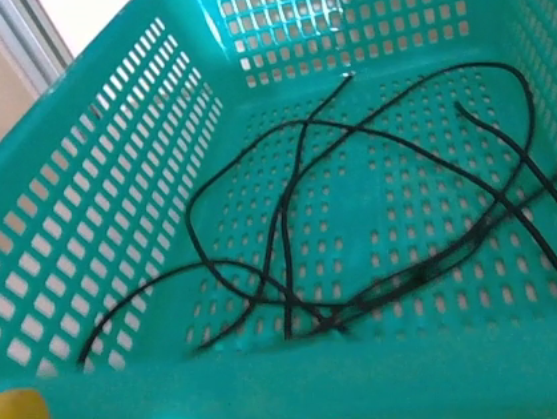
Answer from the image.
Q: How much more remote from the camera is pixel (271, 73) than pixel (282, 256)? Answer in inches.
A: 5.2 inches
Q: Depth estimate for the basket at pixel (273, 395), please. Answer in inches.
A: 3.7 inches
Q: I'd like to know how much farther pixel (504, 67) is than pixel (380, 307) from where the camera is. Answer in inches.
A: 3.4 inches
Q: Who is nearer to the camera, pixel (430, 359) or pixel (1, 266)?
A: Pixel (430, 359)
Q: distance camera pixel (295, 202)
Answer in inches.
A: 11.6 inches
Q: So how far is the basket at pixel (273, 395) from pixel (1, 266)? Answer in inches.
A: 5.7 inches
